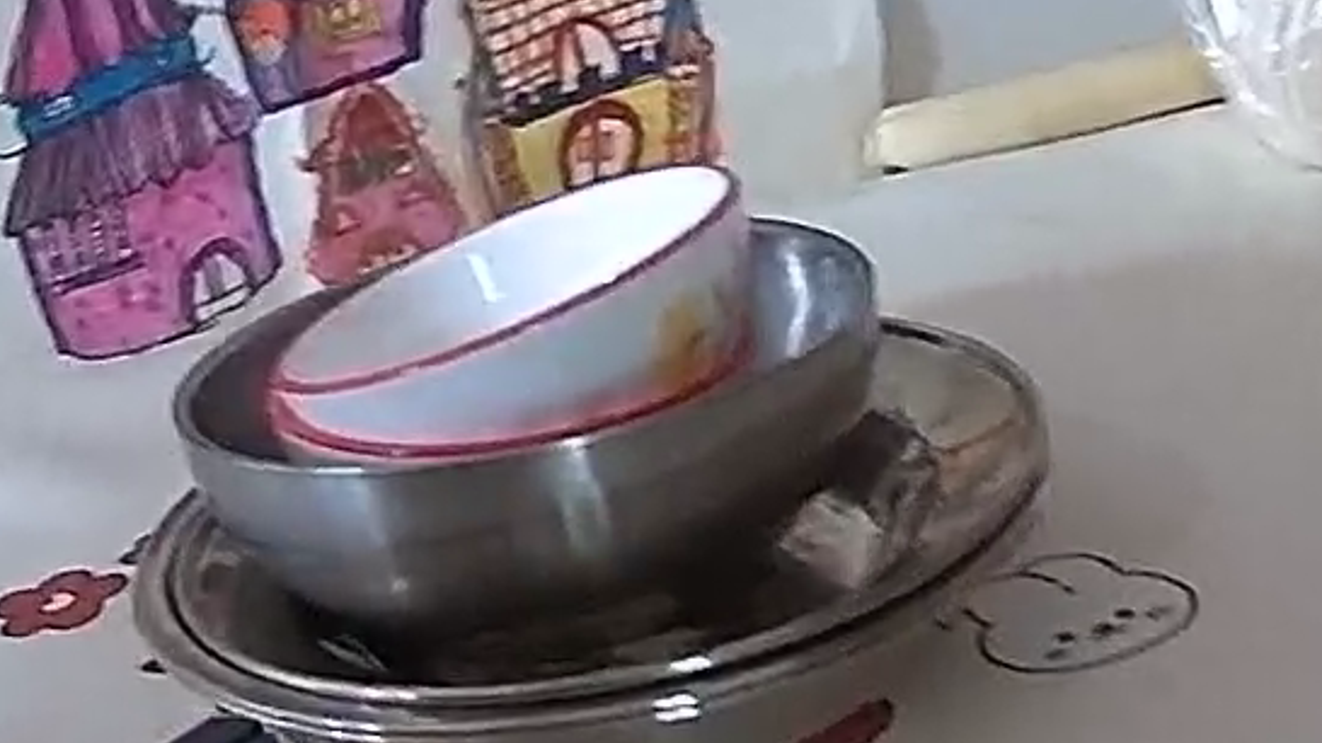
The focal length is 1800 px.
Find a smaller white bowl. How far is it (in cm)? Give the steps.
Pixel: (608, 298)
Endpoints: (270, 415), (747, 256)
Span in the image = √((747 − 270)² + (415 − 256)²) = 503 px
Real span ≈ 8.5 cm
Distance from the camera = focal length × real span ÷ span in the image = 1800 × 8.5 ÷ 503 = 30.4 cm
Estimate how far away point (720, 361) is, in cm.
29.1
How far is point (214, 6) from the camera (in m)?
0.49
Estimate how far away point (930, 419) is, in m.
0.34
